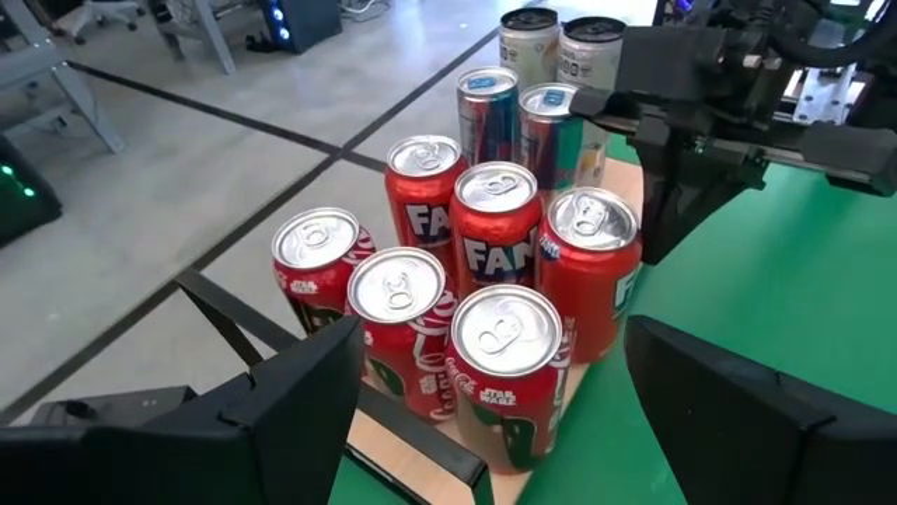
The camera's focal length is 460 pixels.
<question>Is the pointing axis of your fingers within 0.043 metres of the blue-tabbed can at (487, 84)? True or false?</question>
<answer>false</answer>
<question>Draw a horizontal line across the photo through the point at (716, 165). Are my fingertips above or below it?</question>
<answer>below</answer>
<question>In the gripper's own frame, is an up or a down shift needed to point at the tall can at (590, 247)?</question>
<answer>down</answer>
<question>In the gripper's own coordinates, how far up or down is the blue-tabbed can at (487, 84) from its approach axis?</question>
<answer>0.06 metres up</answer>
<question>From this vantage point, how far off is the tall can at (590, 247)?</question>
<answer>0.26 metres</answer>
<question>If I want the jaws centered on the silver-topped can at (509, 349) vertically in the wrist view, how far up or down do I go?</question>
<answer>0.06 metres down</answer>
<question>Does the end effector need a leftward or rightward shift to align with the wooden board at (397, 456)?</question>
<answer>left</answer>
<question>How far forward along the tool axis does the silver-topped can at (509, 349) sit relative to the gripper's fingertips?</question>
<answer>0.09 metres</answer>
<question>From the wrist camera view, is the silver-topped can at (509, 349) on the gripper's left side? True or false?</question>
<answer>false</answer>
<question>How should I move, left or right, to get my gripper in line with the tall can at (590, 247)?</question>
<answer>right</answer>
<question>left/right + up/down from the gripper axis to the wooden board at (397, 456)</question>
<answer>0.05 metres left; 0.17 metres down</answer>
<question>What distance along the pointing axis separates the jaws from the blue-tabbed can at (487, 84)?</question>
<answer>0.31 metres</answer>
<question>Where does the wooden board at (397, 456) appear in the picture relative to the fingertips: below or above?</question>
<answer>below</answer>
